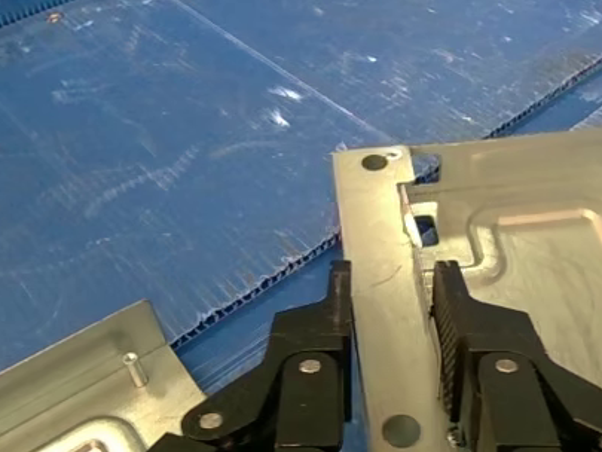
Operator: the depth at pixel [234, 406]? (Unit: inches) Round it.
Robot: 4in
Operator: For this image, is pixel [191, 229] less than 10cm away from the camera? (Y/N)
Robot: N
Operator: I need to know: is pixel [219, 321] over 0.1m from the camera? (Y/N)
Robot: Y
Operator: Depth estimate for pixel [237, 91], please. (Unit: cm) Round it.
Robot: 29cm
